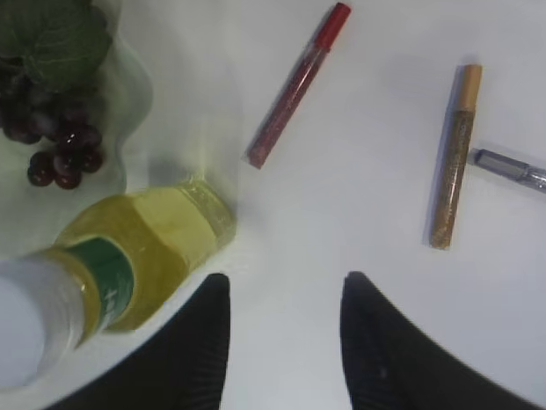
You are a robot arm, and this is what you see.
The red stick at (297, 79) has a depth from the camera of 0.311 m.
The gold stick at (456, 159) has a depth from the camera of 0.301 m.
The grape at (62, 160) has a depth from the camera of 0.307 m.
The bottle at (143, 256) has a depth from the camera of 0.201 m.
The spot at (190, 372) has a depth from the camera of 0.077 m.
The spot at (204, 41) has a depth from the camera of 0.327 m.
